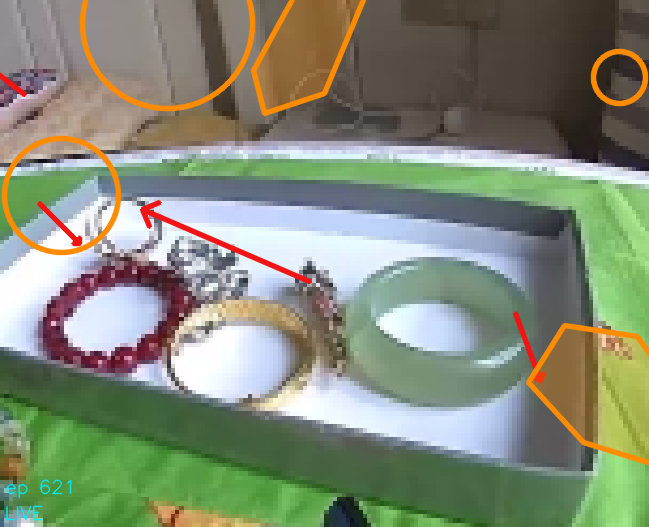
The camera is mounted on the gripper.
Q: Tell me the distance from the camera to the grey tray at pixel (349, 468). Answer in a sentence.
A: Looking through the camera, the grey tray at pixel (349, 468) is about 17 centimeters away.
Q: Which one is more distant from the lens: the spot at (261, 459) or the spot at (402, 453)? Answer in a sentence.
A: Between the spot at (261, 459) and the spot at (402, 453), the object deeper in the scene is the spot at (261, 459).
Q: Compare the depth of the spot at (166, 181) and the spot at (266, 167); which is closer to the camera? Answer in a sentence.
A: Of the spot at (266, 167) and the spot at (166, 181), the one nearer the lens is the spot at (166, 181).
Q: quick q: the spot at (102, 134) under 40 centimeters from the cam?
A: no
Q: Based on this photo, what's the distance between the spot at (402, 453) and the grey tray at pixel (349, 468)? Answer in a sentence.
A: Going straight from the spot at (402, 453) to the grey tray at pixel (349, 468) covers 2 centimeters.
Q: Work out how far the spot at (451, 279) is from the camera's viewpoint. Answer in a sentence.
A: From the viewpoint of this photo, the spot at (451, 279) is 25 centimeters away.
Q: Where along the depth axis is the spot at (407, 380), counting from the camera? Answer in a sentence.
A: Measured from the camera, the spot at (407, 380) is 20 centimeters away.
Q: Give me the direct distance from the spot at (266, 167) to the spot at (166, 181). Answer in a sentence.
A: The segment joining the spot at (266, 167) and the spot at (166, 181) has a length of 10 centimeters.
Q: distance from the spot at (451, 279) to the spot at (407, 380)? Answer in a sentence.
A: The vector from the spot at (451, 279) to the spot at (407, 380) has a length of 6 centimeters.
